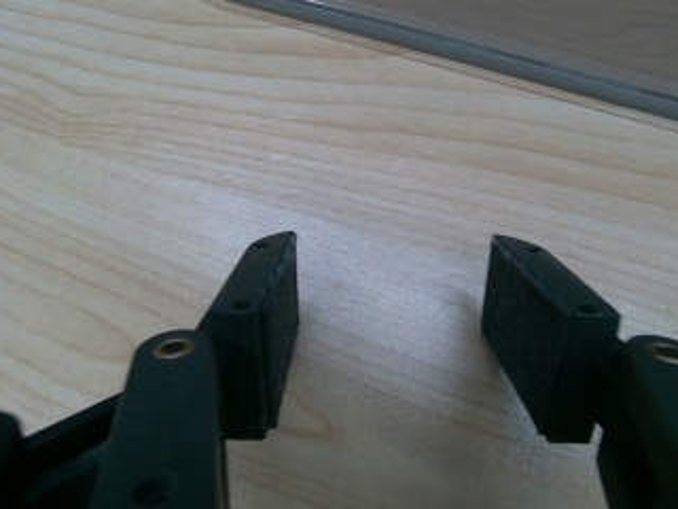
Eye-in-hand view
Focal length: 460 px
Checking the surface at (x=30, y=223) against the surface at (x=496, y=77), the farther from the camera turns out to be the surface at (x=496, y=77).
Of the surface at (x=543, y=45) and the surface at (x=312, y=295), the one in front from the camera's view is the surface at (x=312, y=295).
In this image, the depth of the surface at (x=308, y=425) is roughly 3.8 inches.
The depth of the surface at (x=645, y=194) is 4.9 inches.
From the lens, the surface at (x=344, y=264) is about 4.5 inches away.
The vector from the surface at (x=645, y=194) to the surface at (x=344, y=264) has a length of 3.4 inches.
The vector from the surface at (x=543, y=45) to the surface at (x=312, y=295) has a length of 4.6 inches.
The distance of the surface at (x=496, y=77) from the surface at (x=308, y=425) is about 4.7 inches.
